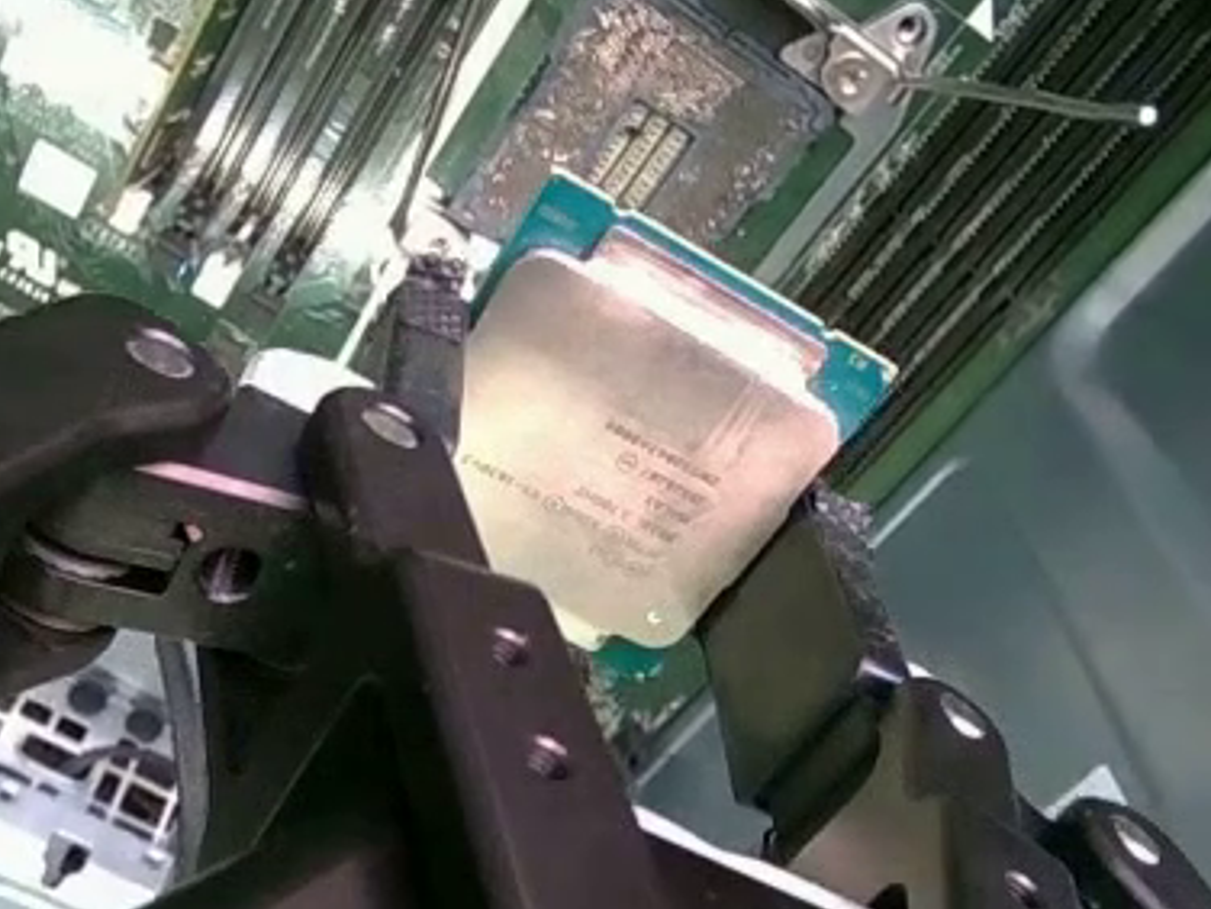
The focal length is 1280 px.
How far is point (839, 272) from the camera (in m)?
0.255
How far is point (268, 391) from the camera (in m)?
0.118
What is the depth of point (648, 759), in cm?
32.5
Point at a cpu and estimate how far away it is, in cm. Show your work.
Location: (652, 420)
Edges: (467, 330), (777, 521)
Size in the image = √((777 - 467)² + (521 - 330)²) = 364 px
Actual size ≈ 4.2 cm
Depth = focal length · actual size / size in the image = 1280 · 4.2 / 364 = 14.8 cm
